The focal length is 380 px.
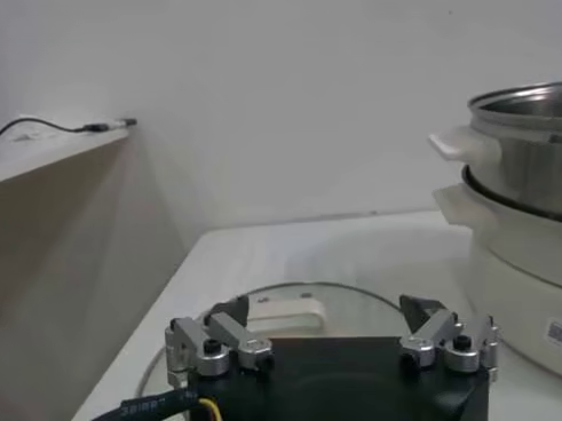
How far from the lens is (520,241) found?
0.290m

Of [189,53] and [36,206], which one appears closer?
[189,53]

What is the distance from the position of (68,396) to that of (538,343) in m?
1.066

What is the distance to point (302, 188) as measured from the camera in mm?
698

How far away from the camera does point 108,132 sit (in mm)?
634

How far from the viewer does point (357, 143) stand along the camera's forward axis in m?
0.656

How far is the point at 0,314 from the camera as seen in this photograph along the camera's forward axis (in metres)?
0.894

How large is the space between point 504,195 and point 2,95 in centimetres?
82.0

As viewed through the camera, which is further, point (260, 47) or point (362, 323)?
point (260, 47)

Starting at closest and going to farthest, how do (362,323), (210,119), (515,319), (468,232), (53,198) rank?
(515,319), (362,323), (468,232), (210,119), (53,198)

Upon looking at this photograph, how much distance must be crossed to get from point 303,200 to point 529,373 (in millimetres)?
460

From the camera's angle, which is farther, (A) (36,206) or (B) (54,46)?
(A) (36,206)

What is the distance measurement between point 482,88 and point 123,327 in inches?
34.23

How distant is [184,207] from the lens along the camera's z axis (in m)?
0.742

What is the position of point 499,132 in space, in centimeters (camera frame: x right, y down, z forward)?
(17.3, -6.2, 28.8)

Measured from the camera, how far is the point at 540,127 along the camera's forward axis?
0.831ft

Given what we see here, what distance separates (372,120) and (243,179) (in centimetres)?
25.4

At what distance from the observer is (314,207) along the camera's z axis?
709mm

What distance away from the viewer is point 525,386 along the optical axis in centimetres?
30.0

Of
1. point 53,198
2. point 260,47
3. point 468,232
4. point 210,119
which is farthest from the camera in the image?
point 53,198

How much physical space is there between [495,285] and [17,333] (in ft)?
3.347

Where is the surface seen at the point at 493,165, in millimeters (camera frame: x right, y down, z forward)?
(174, -37, 298)

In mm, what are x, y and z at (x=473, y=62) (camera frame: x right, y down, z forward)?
(308, -237, 587)
